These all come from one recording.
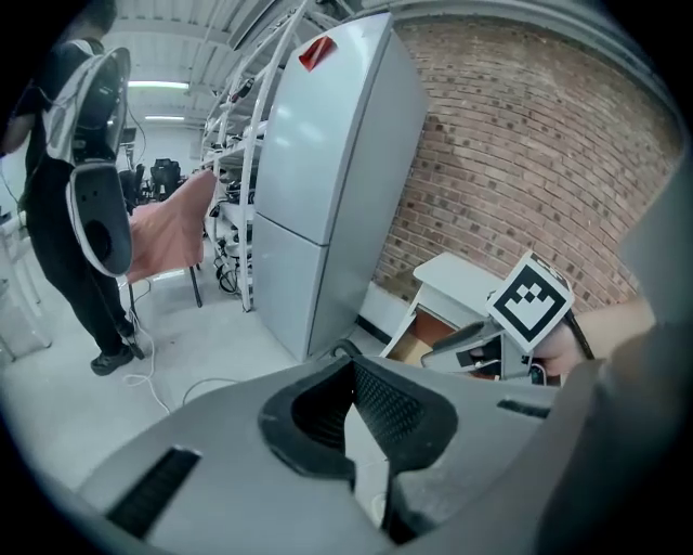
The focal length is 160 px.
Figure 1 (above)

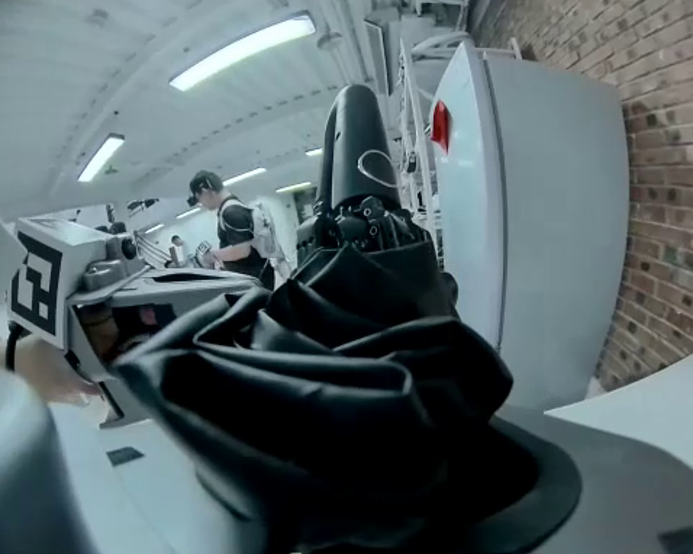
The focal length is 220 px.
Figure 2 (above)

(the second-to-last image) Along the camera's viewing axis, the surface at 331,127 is 37.7 centimeters out.
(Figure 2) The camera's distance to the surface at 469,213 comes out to 56.6 centimeters.
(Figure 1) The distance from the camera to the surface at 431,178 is 76.1 centimeters.
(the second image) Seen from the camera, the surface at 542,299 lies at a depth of 47.2 centimeters.
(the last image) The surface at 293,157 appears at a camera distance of 369.5 centimeters.
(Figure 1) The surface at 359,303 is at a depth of 111.0 centimeters.
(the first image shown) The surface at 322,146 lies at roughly 41.3 centimeters from the camera.
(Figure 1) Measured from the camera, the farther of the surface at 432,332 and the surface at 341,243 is the surface at 341,243.
